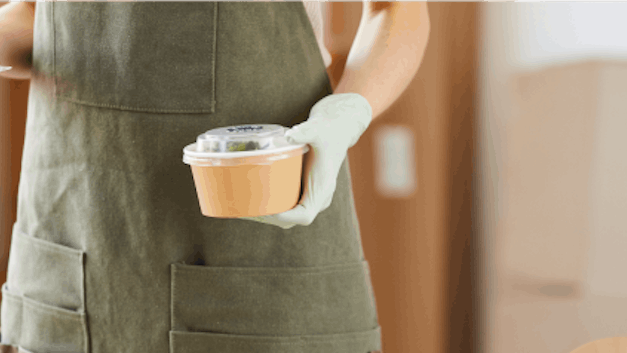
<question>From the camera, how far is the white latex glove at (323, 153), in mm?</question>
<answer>I'd estimate 1626 mm.</answer>
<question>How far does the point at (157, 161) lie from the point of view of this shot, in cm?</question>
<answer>Depth: 176.3 cm.</answer>
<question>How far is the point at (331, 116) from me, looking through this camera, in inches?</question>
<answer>Somewhere near 66.2 in.</answer>
